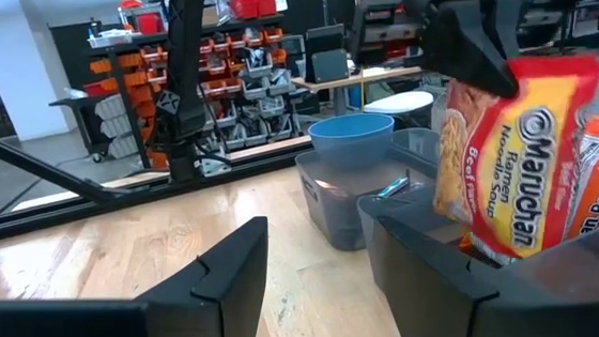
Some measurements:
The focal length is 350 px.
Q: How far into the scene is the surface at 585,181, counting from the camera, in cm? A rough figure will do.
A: Somewhere near 25 cm.
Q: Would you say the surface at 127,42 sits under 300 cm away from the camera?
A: Yep.
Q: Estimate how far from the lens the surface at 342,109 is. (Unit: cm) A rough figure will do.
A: 272 cm.
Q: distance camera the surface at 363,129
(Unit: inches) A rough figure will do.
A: That's 26 in.
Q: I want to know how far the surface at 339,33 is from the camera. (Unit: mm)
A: 2209 mm, roughly.
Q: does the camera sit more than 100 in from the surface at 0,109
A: Yep.
